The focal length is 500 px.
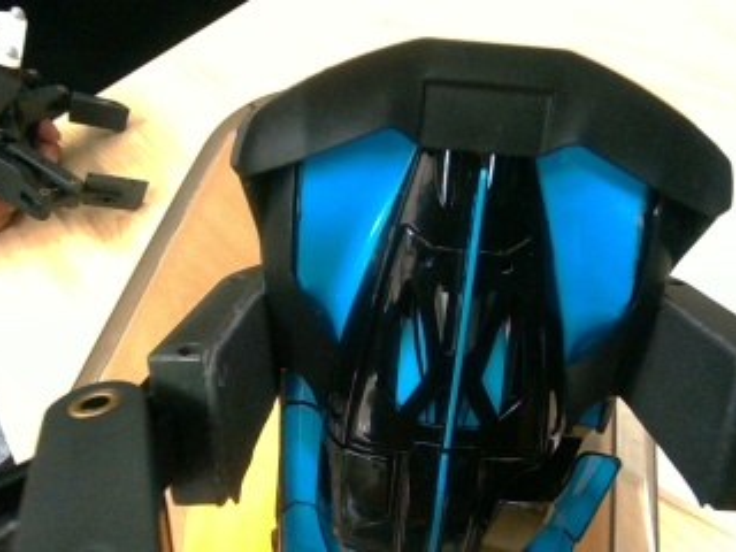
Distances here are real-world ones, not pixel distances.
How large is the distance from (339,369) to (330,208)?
2.7 centimetres

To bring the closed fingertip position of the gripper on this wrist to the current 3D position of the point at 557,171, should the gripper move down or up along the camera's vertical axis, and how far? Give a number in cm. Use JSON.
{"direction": "up", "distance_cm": 2.2}

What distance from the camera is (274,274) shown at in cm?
8.3

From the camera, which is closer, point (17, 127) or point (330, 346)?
point (330, 346)

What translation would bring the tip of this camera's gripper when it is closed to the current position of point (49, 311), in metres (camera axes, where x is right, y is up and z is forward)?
(-0.228, -0.018, 0.234)

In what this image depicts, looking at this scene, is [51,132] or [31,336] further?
[51,132]

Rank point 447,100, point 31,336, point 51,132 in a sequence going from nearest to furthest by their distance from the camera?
point 447,100, point 31,336, point 51,132

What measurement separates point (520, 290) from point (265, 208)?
0.04 m

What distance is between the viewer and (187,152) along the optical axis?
0.40 meters

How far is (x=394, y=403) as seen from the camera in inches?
3.26

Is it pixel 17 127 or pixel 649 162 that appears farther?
pixel 17 127

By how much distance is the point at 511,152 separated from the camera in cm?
6.7

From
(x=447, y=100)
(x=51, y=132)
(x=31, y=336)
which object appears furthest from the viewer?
(x=51, y=132)

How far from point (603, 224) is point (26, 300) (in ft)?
1.28

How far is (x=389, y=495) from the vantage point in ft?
0.29

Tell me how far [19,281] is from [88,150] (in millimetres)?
125

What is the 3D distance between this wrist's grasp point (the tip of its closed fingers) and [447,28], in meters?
0.38

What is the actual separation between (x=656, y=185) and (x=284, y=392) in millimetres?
70

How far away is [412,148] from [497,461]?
2.11 inches

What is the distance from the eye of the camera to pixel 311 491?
88 mm

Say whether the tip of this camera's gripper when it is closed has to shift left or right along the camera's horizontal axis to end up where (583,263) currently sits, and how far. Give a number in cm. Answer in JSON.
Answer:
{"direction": "right", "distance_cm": 1.8}

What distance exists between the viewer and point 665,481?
22.2cm

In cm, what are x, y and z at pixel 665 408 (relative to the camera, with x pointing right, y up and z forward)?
(5.0, -2.2, 8.1)

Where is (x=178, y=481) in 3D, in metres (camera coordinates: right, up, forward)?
(-0.027, -0.030, 0.073)

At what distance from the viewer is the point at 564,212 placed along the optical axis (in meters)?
0.07

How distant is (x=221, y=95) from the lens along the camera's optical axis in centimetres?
42.9

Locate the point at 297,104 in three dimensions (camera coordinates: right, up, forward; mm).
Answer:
(-10, 25, 72)
